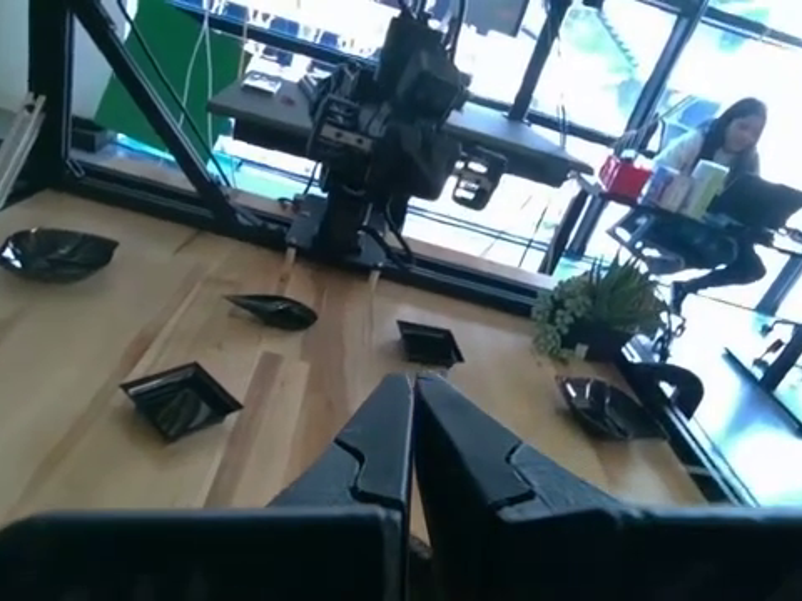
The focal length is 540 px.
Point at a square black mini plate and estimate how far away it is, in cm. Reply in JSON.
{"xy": [181, 399], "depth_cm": 38.8}
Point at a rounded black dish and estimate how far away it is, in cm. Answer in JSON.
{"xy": [50, 256], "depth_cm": 48.9}
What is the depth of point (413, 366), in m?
0.54
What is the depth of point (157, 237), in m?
0.62
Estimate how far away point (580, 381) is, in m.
0.56
